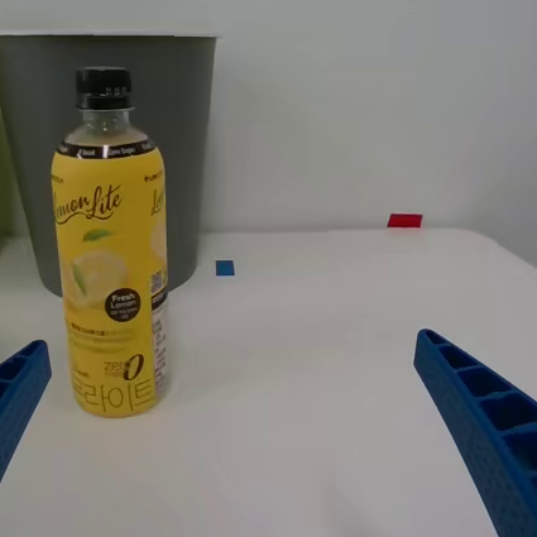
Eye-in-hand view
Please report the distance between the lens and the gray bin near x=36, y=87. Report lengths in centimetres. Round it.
Approximately 37 centimetres
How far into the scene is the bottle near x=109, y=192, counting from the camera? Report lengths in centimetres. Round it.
Approximately 26 centimetres
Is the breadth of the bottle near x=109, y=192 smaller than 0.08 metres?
Yes
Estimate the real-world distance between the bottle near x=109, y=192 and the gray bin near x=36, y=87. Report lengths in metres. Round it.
Approximately 0.16 metres
